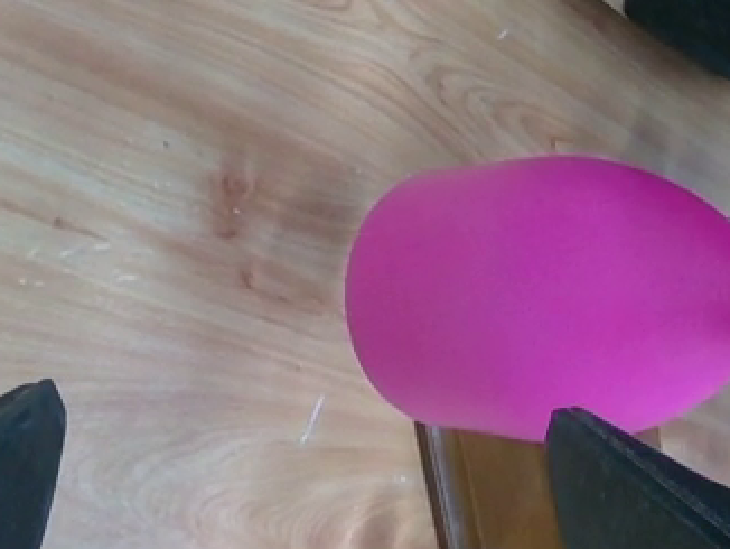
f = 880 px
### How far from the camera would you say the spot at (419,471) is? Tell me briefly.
The distance between the lens and the spot at (419,471) is 39.2 cm.

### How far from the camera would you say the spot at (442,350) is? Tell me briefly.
The distance between the lens and the spot at (442,350) is 23.0 cm.

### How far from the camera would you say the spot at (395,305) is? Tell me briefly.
The distance between the lens and the spot at (395,305) is 24.4 cm.

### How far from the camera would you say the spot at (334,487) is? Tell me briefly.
The distance between the lens and the spot at (334,487) is 36.9 cm.

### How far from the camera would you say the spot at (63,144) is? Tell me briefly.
The distance between the lens and the spot at (63,144) is 31.1 cm.

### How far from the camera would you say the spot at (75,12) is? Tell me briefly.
The distance between the lens and the spot at (75,12) is 31.4 cm.

